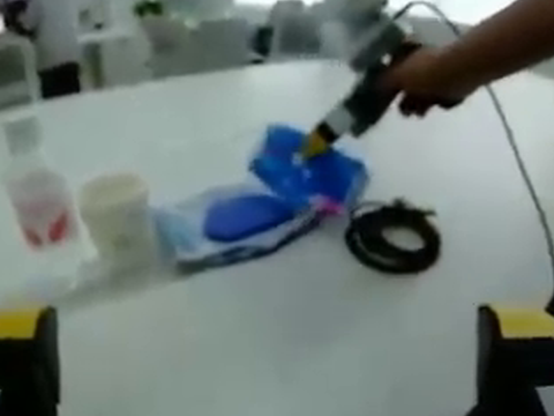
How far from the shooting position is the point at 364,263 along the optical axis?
38.6 centimetres

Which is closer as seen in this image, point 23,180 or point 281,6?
point 23,180

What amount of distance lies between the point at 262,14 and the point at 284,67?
3.274 meters

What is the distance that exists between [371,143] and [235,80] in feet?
1.948

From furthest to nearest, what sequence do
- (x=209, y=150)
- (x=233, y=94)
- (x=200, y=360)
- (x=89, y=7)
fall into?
(x=89, y=7)
(x=233, y=94)
(x=209, y=150)
(x=200, y=360)

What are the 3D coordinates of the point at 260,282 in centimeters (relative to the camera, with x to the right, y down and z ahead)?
(-1.6, 7.4, 36.2)

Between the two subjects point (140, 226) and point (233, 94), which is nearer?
point (140, 226)

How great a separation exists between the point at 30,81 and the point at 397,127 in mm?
2361

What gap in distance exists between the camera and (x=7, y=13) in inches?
75.42

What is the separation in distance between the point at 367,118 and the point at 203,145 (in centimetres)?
37.2

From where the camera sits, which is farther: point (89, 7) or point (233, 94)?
point (89, 7)

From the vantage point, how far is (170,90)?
3.275ft

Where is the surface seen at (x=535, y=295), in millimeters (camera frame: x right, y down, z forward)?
(271, 102, 320)

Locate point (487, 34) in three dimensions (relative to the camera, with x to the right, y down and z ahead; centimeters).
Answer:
(18.5, -14.2, 26.1)

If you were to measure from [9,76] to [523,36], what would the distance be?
2.651 metres

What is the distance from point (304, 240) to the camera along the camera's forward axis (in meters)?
0.422

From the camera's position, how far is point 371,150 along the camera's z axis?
0.642m

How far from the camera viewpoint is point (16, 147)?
0.828ft

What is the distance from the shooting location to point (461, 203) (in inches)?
19.11

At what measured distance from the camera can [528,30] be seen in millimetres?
233

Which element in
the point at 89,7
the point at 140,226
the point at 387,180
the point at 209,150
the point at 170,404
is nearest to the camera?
the point at 170,404

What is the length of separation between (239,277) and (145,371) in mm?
137

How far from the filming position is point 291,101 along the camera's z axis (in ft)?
2.956
